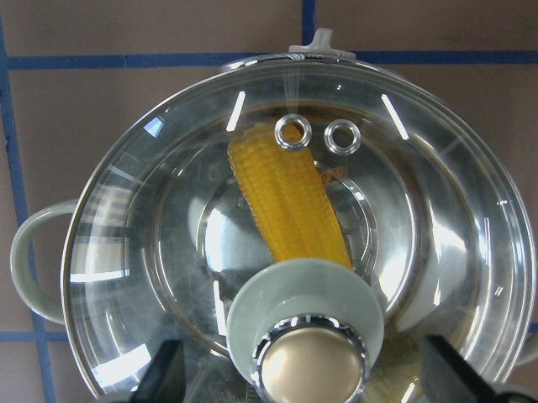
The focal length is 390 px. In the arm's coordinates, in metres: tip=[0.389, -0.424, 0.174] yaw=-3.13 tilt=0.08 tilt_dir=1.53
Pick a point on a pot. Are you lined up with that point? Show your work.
Pot: at (204, 196)
Spot straight below the gripper: (300, 344)
Error right in the picture ≈ -0.058 m
Error up in the picture ≈ 0.044 m
Picture right, in the arm's axes = (cos(yaw), sin(yaw)) = (cos(-3.13), sin(-3.13)) = (-1.000, -0.012)
Picture up, in the arm's axes = (-sin(yaw), cos(yaw)) = (0.012, -1.000)
Move = error right * picture right + error up * picture up = -0.058 * (-1.000, -0.012) + 0.044 * (0.012, -1.000) = (0.059, -0.043) m
Target = tip + move = (0.389, -0.424) + (0.059, -0.043) = (0.448, -0.467) m
Distance to move = sqrt(0.059^2 + (-0.043)^2) = 0.073 m
Lined up (within 0.02 m)? 0.073 >= 0.02, so no
